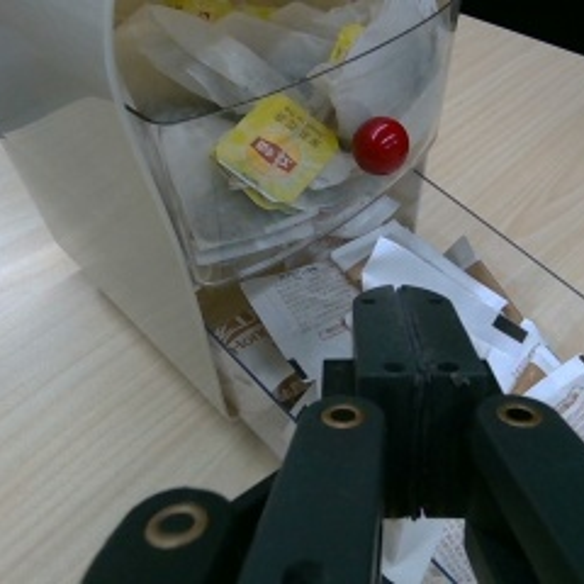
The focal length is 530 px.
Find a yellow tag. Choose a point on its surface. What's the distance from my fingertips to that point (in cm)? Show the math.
Where the fingertips would meet: at (400, 327), depth ≈ 11.4 cm
Yellow tag: at (278, 149), depth ≈ 15.9 cm
Ahead = object depth - fingertip depth = 15.9 - 11.4 = 4.5 cm
Right of the fingertips ≈ -3.3 cm
Down from the fingertips ≈ -5.1 cm
Straight-line distance = sqrt(ahead^2 + right^2 + down^2) = sqrt(4.5^2 + (-3.3)^2 + (-5.1)^2) = 7.6 cm
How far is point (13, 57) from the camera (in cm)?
15.4
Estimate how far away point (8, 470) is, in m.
0.233
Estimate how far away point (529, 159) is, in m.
0.393
